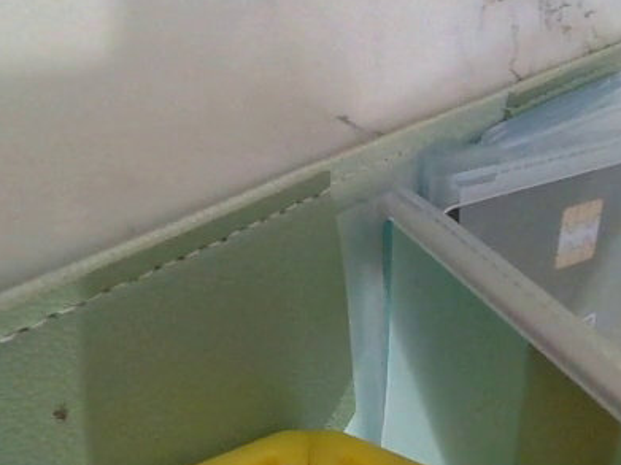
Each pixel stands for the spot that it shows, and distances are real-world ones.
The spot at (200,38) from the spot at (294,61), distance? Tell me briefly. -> Straight-line distance, the spot at (200,38) to the spot at (294,61): 1.4cm.
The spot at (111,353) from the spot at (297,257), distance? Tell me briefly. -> Straight-line distance, the spot at (111,353) to the spot at (297,257): 2.7cm.
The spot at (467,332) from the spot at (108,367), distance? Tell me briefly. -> Straight-line distance, the spot at (467,332) to the spot at (108,367): 4.4cm.
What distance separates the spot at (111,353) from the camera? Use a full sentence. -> The camera is separated from the spot at (111,353) by 6.7cm.
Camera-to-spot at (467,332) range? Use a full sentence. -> The range from the camera to the spot at (467,332) is 7.9cm.
